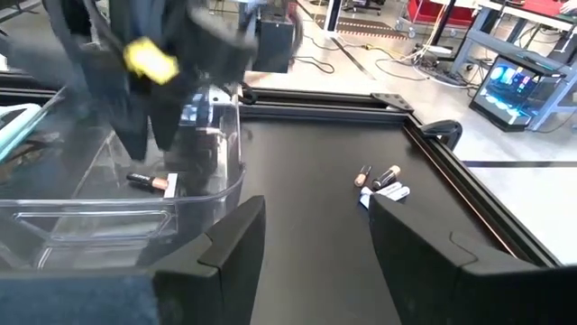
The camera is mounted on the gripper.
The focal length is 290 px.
Operator: Estimate the distance between the camera and the dark battery @ 148,181.
Robot: 31.1 cm.
Operator: I want to know how far the spot at 508,39 is from the camera.
Robot: 301.3 cm.
Operator: Tell me which of the spot at 166,143 and the spot at 422,206 sits nearer to the lens.
Robot: The spot at 166,143.
Operator: What is the depth value of the spot at 60,186?
Robot: 29.6 cm.
Operator: Depth estimate for the spot at 446,84, please.
Robot: 325.3 cm.
